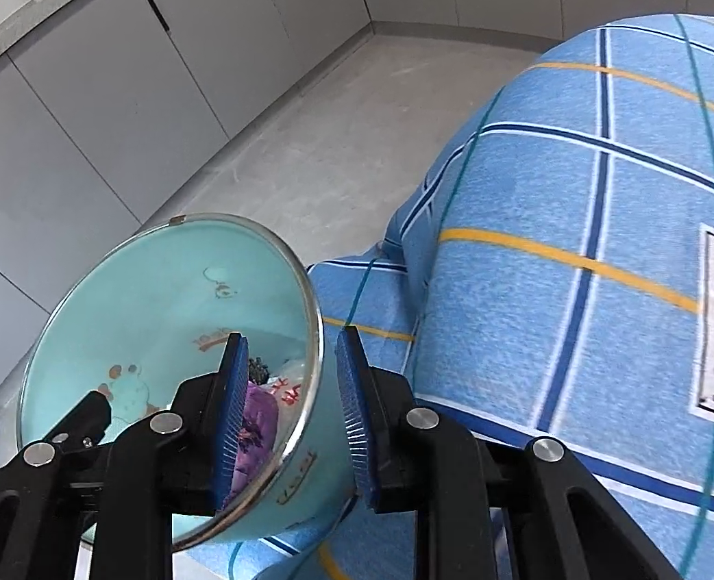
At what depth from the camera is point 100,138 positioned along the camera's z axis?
0.905 m

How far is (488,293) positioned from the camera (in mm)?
168

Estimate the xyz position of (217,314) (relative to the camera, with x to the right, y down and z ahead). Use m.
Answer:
(-0.118, 0.022, 0.347)

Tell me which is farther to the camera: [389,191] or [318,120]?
[318,120]

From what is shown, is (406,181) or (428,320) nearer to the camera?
(428,320)

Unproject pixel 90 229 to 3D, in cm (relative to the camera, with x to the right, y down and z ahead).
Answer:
(-73.5, -15.3, 99.7)

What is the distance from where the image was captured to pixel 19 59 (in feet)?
2.061

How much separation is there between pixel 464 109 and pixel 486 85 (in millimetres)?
155

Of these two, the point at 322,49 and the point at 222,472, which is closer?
the point at 222,472

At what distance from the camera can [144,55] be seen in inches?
35.10

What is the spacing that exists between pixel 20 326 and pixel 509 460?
1.286 metres

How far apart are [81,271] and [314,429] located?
112.3 cm

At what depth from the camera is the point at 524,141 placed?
0.207 metres

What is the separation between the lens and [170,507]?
64 mm

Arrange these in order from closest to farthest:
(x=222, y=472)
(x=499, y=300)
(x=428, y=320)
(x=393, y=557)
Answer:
1. (x=222, y=472)
2. (x=393, y=557)
3. (x=499, y=300)
4. (x=428, y=320)

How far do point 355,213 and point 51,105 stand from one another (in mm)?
830

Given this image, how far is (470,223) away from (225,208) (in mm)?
1129

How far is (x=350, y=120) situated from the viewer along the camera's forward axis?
129.0cm

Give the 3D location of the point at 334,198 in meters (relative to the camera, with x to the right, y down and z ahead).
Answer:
(-0.060, -0.246, 1.118)

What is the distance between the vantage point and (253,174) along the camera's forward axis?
1.263m

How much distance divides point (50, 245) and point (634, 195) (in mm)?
1208

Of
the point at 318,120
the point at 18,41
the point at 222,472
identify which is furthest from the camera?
the point at 318,120

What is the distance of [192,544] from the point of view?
153 millimetres
